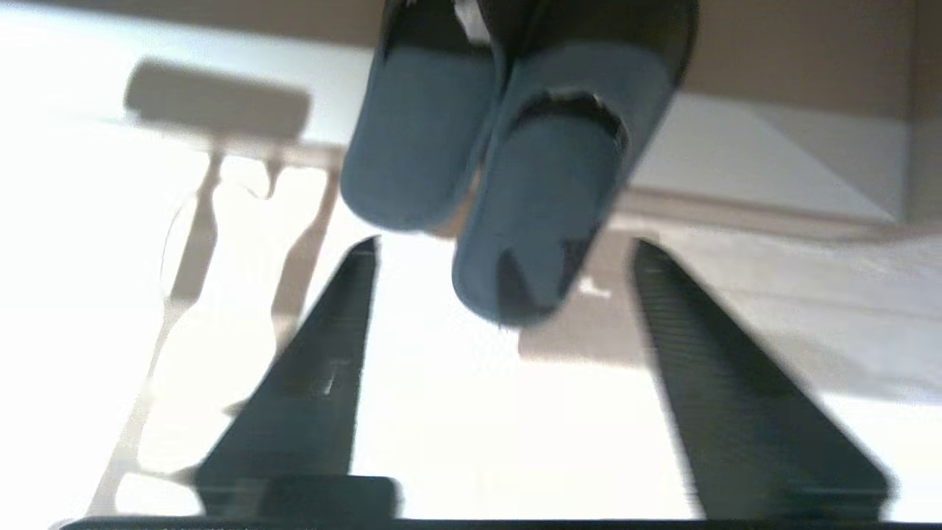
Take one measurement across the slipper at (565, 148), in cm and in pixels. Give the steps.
Real size ≈ 9.0 cm
Edge pixels: (496, 119), (629, 175)
Size in the image = √((629 − 496)² + (175 − 119)²) = 144 px
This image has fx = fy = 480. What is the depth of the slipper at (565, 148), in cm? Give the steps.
Distance from the camera = focal length × real size ÷ size in the image = 480 × 9.0 ÷ 144 = 30.0 cm
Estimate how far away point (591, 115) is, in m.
0.284
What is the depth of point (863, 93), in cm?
33.3
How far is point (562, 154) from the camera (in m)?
0.287
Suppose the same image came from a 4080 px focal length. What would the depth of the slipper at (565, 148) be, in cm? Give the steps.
Distance from the camera = focal length × real size ÷ size in the image = 4080 × 9.0 ÷ 144 = 255.0 cm
